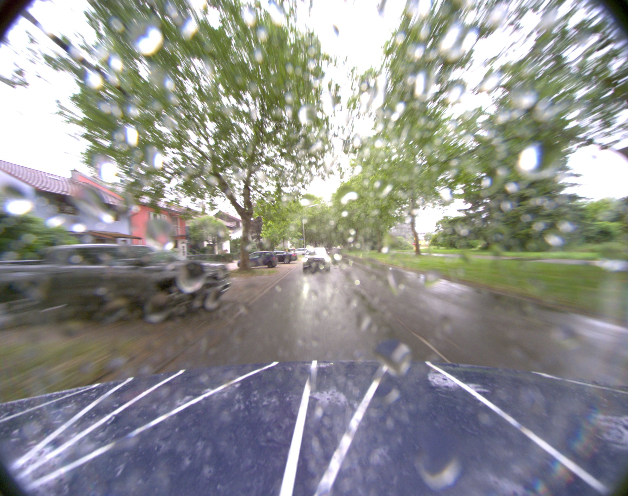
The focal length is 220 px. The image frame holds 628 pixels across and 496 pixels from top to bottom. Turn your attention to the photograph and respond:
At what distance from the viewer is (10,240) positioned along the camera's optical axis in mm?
9637

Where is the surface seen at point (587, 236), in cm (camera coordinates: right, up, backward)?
(3262, 161, -2639)

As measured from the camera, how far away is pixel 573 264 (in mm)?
10985

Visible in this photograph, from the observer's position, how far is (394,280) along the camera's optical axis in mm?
10331

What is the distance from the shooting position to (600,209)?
108 ft

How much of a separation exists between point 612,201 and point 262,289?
59723mm

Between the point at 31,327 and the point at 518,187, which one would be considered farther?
the point at 518,187

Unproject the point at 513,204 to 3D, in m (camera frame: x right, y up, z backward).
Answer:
(25.86, 5.98, -28.79)

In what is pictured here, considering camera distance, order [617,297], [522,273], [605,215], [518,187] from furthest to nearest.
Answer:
[605,215], [518,187], [522,273], [617,297]

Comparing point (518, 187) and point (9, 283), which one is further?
point (518, 187)

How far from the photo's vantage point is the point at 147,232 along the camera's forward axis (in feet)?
74.1

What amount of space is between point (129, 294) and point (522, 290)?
34.4 ft

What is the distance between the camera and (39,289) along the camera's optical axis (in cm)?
481

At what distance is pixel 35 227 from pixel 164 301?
10.8 m

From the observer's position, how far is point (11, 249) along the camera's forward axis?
31.4 ft

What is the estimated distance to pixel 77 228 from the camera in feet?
53.2

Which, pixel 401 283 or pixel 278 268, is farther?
pixel 278 268

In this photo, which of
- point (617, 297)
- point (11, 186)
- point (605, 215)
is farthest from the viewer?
point (605, 215)

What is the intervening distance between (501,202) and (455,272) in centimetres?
2583

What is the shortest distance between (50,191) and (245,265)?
45.8 ft

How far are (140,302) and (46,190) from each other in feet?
55.7

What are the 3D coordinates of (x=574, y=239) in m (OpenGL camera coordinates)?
(32.22, 1.37, -27.37)

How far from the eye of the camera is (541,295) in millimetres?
5940
